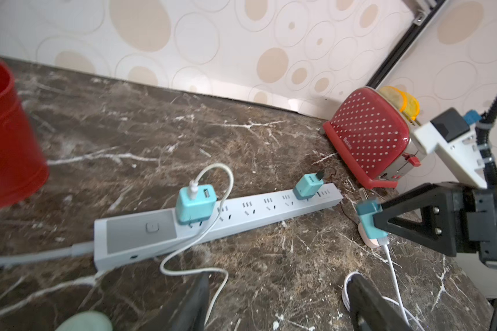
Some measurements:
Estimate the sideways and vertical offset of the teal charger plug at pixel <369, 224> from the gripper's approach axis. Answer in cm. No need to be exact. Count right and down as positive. [12, 8]
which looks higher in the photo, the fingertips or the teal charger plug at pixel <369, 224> the teal charger plug at pixel <369, 224>
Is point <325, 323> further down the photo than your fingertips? yes
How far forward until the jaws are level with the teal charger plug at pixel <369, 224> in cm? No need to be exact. 14
